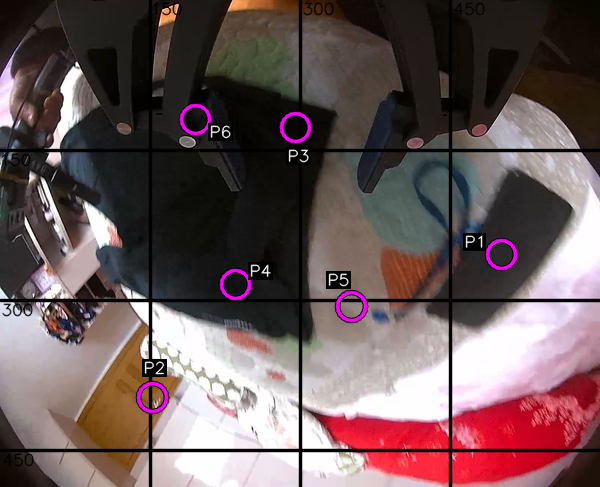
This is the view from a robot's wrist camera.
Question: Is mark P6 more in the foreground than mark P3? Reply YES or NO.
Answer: YES

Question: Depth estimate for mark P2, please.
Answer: 1.898 meters

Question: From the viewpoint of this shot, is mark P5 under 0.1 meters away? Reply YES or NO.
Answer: NO

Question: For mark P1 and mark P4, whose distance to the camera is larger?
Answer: mark P4

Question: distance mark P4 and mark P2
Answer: 3.074 meters

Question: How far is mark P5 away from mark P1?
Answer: 0.155 meters

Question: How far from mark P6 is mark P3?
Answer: 0.080 meters

